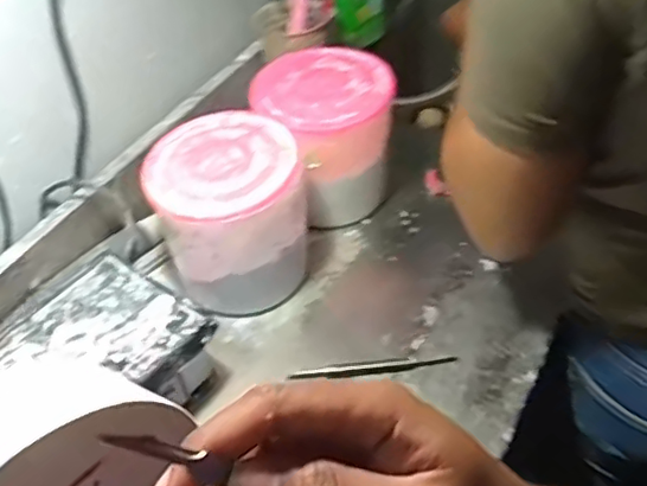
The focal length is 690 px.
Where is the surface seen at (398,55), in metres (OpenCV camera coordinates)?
(0.145, -0.361, 1.320)

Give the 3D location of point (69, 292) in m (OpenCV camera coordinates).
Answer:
(-0.250, 0.048, 0.675)

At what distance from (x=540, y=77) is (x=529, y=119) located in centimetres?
3.7

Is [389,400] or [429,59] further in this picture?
[429,59]

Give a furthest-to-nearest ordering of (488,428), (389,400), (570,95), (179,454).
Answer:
(488,428), (570,95), (389,400), (179,454)

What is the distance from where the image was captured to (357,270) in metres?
0.793

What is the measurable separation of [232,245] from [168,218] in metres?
0.067

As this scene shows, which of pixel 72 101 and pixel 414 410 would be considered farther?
pixel 72 101

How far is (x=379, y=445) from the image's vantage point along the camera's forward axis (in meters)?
0.241

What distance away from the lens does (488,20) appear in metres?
0.444

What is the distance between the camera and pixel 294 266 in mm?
796

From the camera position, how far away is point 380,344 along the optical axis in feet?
2.322

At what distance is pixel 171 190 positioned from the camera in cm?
66.9

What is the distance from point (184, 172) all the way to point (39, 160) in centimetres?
16.9

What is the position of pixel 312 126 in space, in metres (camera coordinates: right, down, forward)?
(-0.012, -0.125, 0.736)

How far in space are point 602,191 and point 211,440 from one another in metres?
0.449

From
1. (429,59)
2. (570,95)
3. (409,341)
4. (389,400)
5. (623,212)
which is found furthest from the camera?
(429,59)

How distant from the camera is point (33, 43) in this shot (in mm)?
689

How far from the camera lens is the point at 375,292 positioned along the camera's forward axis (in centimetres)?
77.6

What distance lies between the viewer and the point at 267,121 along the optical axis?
719 millimetres

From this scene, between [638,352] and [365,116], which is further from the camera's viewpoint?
[365,116]

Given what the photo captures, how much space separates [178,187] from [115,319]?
139 mm

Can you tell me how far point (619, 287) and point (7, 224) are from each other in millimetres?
599
